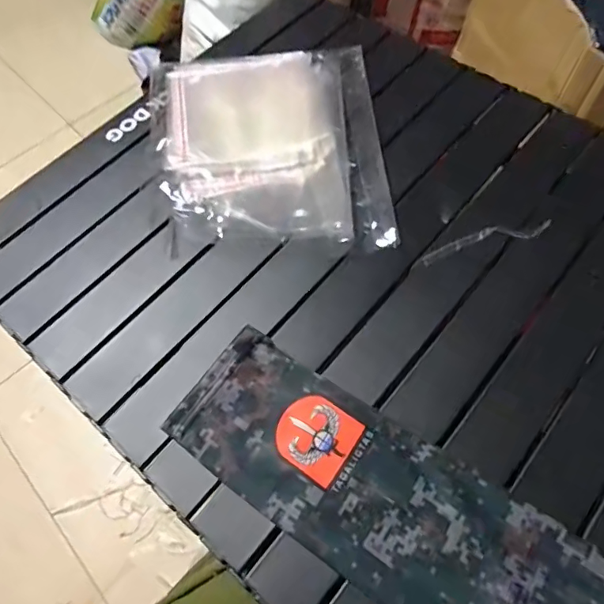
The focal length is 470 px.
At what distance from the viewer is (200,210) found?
48.5cm

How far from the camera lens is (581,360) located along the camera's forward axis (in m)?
0.411

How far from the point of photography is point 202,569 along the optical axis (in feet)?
1.439

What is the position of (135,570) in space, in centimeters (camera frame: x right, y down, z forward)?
(-26.5, 42.7, 75.5)

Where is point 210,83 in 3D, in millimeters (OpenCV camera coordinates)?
(-113, -270, 585)

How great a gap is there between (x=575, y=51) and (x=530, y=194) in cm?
19.3

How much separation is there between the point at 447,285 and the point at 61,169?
457 mm

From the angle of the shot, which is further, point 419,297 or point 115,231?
point 115,231

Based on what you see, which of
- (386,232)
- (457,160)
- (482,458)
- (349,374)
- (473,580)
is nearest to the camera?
(473,580)

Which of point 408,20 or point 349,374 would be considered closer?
point 349,374

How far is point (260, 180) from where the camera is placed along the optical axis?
1.712 ft

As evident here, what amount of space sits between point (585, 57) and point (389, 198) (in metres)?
0.287

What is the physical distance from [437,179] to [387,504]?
0.340m

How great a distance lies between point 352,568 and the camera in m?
0.351

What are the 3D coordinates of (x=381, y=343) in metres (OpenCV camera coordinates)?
(0.074, 0.038, 0.439)

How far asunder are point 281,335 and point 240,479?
5.19 inches

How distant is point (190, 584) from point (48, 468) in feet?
1.837

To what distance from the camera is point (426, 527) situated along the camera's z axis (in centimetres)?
36.1

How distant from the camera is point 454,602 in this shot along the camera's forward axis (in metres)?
0.337

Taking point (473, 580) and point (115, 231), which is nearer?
point (473, 580)

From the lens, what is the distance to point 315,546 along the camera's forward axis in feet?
1.174

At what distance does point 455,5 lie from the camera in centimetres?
80.8

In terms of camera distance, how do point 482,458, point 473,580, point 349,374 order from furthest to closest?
point 349,374, point 482,458, point 473,580
